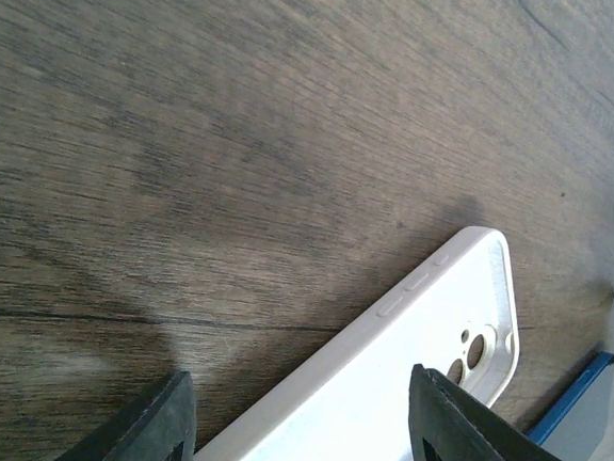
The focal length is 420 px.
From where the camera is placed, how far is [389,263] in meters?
0.139

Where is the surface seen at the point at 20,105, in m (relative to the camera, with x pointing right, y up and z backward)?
(-0.050, 0.022, -0.072)

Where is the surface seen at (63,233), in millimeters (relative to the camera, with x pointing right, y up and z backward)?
(-46, -1, -78)

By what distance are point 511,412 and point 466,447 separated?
0.612 feet

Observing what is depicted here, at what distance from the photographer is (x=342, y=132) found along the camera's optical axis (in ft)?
0.392

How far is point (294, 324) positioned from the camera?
0.384 ft

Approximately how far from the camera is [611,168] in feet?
0.860

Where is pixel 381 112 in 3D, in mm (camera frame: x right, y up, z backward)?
(22, 36, -128)

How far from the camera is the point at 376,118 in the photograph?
0.127 m

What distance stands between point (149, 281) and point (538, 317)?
21.0cm

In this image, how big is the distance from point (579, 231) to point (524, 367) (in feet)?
0.285

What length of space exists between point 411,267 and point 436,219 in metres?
0.020

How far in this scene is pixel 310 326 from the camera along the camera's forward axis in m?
0.120

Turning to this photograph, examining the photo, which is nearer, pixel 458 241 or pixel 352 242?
pixel 352 242

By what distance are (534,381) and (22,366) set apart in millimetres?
246

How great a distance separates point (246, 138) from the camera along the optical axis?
0.329 ft

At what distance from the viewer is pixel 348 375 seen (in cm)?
12.5

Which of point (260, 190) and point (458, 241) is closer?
point (260, 190)

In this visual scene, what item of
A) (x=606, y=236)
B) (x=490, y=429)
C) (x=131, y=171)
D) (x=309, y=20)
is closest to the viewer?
(x=490, y=429)

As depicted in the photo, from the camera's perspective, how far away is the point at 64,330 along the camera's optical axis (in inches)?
3.15

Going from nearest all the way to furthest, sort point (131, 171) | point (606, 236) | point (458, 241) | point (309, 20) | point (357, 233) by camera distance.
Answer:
point (131, 171), point (309, 20), point (357, 233), point (458, 241), point (606, 236)

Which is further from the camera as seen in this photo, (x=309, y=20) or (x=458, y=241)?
(x=458, y=241)

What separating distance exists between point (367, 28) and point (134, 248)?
0.088 metres
